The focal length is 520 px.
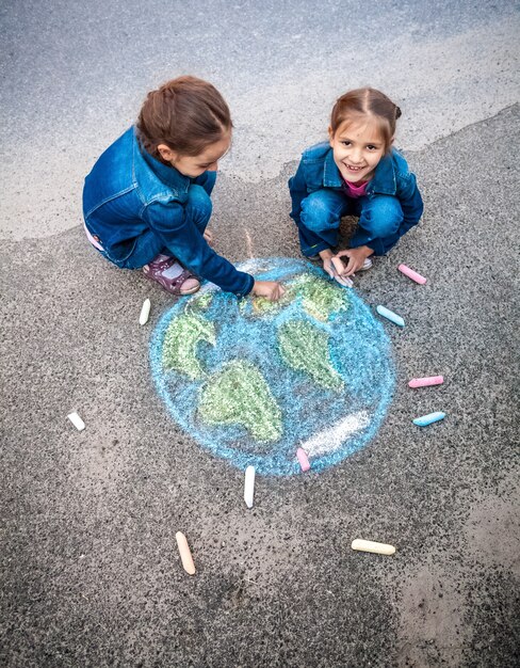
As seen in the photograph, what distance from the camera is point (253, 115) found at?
153 inches

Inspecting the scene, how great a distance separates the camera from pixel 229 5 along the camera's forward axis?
4.70 meters

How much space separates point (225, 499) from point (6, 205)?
2520mm

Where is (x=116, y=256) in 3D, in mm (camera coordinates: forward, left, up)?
(2857, 792, 427)

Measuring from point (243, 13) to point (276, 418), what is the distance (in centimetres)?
390

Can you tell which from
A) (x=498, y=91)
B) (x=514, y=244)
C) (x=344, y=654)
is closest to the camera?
(x=344, y=654)

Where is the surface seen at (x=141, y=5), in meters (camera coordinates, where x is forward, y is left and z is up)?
(4.74, 1.09, 3.00)

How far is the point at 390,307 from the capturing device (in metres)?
2.93

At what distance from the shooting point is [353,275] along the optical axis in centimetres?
307

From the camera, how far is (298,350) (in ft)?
9.11

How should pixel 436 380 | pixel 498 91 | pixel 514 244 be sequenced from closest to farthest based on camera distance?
pixel 436 380, pixel 514 244, pixel 498 91

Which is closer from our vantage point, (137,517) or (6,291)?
(137,517)

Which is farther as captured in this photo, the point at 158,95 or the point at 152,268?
the point at 152,268

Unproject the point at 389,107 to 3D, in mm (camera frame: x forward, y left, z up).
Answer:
(2395, -599, 1048)

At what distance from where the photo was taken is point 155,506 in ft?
7.79

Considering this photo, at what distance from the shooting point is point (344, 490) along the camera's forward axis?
2.38m

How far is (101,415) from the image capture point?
2.63 metres

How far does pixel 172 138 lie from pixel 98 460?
5.02ft

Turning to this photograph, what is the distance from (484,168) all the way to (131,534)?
312 cm

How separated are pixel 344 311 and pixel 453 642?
1.64m

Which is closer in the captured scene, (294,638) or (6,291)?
(294,638)

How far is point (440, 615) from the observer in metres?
2.10

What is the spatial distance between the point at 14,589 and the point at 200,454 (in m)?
0.96
